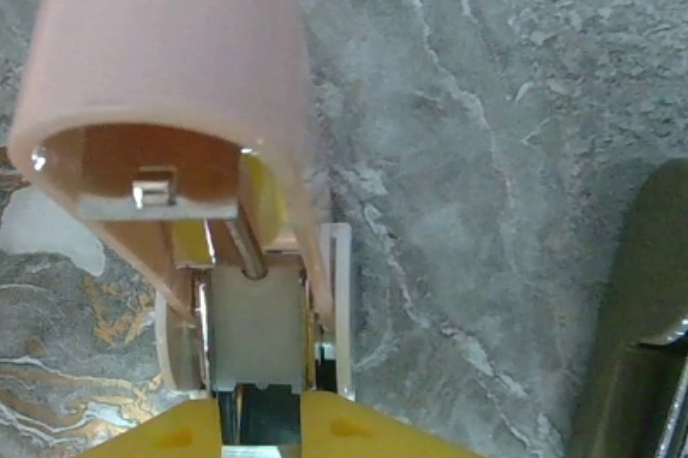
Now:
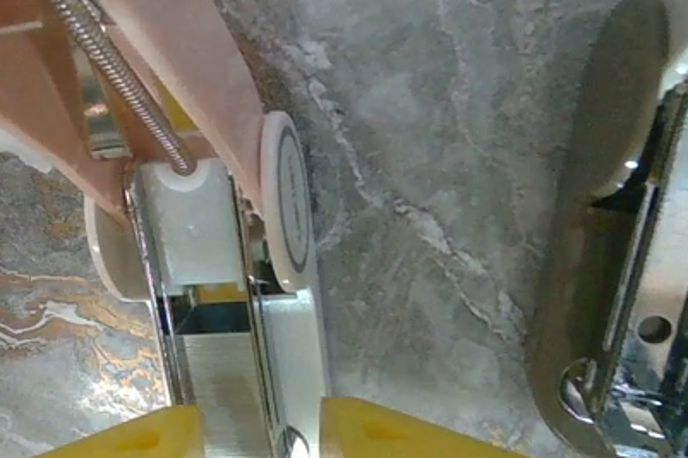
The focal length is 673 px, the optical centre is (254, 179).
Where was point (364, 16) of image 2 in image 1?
[420, 148]
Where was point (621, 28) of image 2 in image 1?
[672, 189]
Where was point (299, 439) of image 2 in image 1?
out of view
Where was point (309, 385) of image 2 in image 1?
out of view
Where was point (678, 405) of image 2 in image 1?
out of view
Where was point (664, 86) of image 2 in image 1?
out of view
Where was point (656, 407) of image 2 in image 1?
out of view
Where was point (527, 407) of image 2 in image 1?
out of view
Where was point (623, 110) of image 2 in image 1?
[677, 270]
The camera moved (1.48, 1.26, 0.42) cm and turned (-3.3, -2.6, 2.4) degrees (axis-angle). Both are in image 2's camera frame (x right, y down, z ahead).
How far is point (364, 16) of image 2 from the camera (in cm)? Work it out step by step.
Match in image 1: (420, 148)
Lens distortion: small
Without the rotation = (420, 148) rotated by (3.3, 2.6, -2.4) degrees = (451, 101)
Disparity in x = 451 − 364 = 87 px
Pixels from centre = 451 − 254 = 197 px
Depth = (focal length × move right − pixels from centre × move ahead) / disparity = (673 × 1.48 − 197 × 0.42) / 87 = (996.04 − 82.74) / 87 = 913.3 / 87 = 10.5 cm
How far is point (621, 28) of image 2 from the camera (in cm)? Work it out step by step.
Match in image 1: (672, 189)
Lens distortion: small
Without the rotation = (672, 189) rotated by (3.3, 2.6, -2.4) degrees = (716, 131)
Disparity in y = 131 − 28 = 103 px
Pixels from centre = 131 − 179 = -48 px
Depth = (focal length × move down − pixels from centre × move ahead) / disparity = (673 × 1.26 − (-48) × 0.42) / 103 = (847.98 − (-20.16)) / 103 = 868.14 / 103 = 8.4 cm
